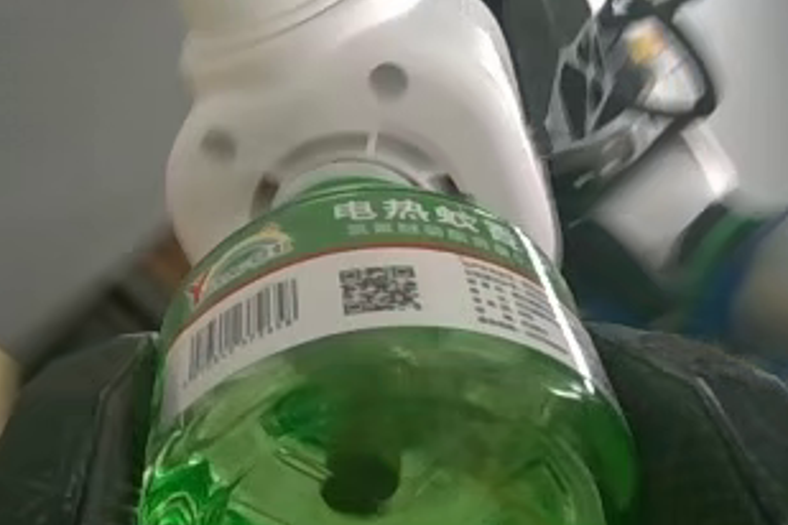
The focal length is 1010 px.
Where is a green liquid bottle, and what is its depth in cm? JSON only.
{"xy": [388, 477], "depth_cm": 8.2}
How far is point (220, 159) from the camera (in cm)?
13.6
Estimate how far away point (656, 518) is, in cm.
8.1
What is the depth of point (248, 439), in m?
0.080
